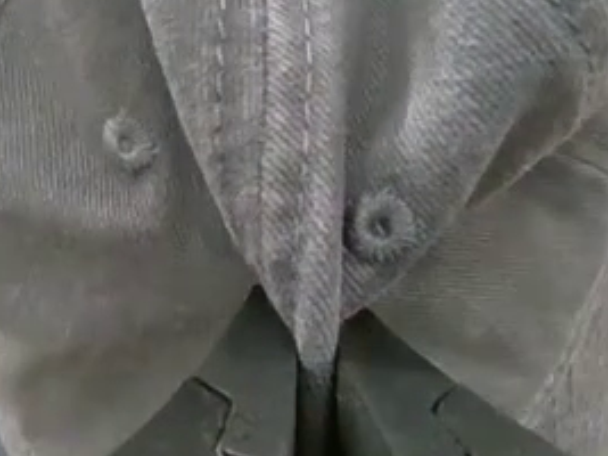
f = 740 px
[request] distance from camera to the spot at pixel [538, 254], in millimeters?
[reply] 116 mm
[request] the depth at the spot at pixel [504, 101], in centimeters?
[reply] 9.1 cm
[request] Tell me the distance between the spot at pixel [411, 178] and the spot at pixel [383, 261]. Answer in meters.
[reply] 0.011 m
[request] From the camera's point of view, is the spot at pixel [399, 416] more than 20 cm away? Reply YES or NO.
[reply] NO
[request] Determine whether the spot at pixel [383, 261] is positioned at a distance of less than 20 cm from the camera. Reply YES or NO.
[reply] YES
